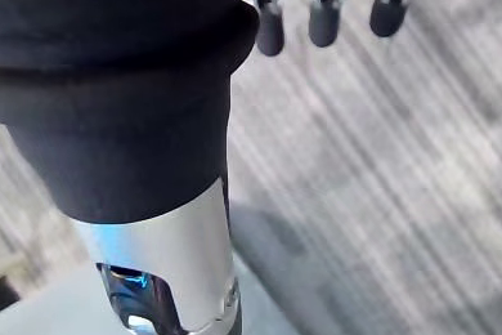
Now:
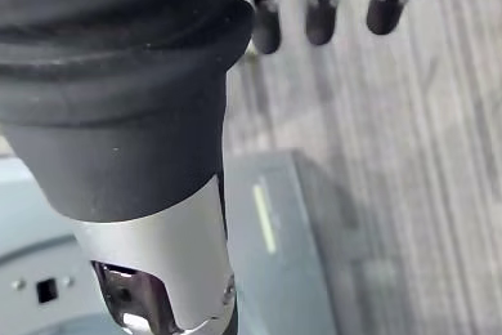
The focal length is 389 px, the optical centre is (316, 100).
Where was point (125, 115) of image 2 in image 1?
on the gripper
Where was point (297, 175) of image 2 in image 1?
hidden
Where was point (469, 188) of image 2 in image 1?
[400, 165]
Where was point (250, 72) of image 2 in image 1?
hidden
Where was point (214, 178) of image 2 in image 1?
on the gripper
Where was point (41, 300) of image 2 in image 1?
out of view
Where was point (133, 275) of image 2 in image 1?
on the gripper
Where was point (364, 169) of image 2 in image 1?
[290, 186]
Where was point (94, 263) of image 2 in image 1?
on the gripper
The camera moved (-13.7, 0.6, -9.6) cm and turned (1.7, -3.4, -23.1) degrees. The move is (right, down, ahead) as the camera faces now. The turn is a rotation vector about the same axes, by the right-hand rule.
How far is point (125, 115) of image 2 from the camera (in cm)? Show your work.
In image 1: it moves with the camera, so can't triangulate
Estimated depth ~ 5.6 cm
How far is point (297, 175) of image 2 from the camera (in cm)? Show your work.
In image 1: hidden, so can't triangulate
Estimated depth ~ 72.4 cm
